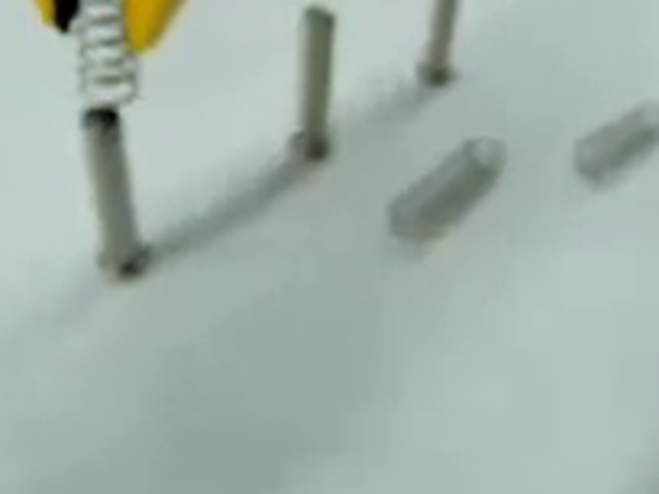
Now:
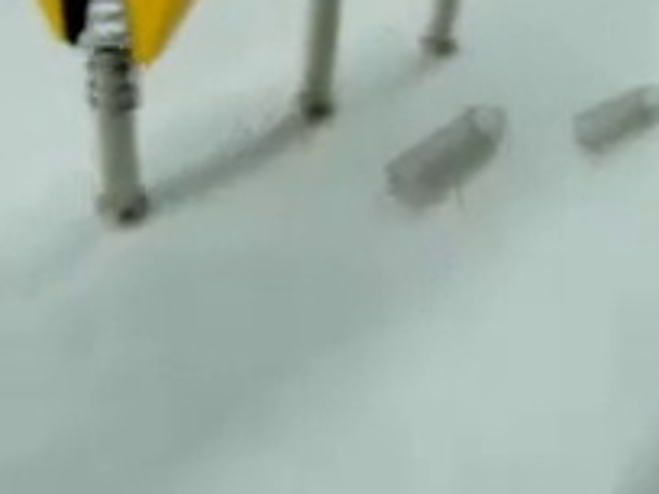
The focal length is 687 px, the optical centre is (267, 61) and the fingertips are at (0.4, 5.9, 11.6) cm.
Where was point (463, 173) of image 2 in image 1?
[463, 208]
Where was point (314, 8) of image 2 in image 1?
[308, 47]
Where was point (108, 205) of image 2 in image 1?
[107, 259]
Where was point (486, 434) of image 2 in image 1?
[487, 468]
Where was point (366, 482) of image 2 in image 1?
out of view
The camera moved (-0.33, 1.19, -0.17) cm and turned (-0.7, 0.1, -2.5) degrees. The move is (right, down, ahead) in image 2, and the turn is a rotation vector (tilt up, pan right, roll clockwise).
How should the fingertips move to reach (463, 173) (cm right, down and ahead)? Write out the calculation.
Same point in image 1: (463, 208)
Lens distortion: too large to triangulate
Depth by eye ≈ 23.5 cm
Right of the camera ≈ 7.0 cm
Down from the camera ≈ 4.0 cm
From the fingertips = (right, down, depth) - fingertips = (7.0, 4.0, 23.5) - (0.4, 5.9, 11.6) = (6.6, -1.9, 11.9) cm
Would the fingertips close on that exact spot? no
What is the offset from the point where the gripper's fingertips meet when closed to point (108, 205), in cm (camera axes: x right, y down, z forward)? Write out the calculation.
Same point in image 1: (107, 259)
Lens distortion: too large to triangulate
Depth by eye ≈ 20.2 cm
Right of the camera ≈ -4.8 cm
Down from the camera ≈ 4.4 cm
From the fingertips = (right, down, depth) - fingertips = (-4.8, 4.4, 20.2) - (0.4, 5.9, 11.6) = (-5.2, -1.5, 8.6) cm
Would the fingertips close on that exact spot? no
